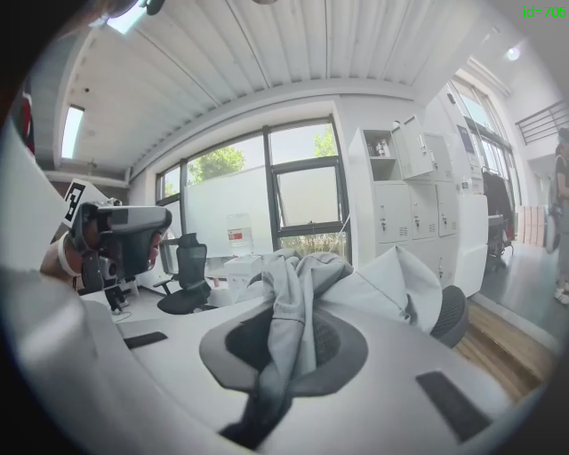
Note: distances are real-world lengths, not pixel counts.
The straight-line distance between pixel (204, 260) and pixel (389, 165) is two hundred thirty centimetres.
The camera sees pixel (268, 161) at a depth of one hundred seventy-nine centimetres.
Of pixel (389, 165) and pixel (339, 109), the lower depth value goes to pixel (389, 165).
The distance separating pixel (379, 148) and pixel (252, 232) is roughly one hundred eighty-two centimetres.
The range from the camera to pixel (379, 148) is ninety-five centimetres.
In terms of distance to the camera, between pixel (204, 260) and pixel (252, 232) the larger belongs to pixel (252, 232).
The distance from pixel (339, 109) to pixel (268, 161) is one hundred seventeen centimetres.
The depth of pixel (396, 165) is eighty-nine centimetres.
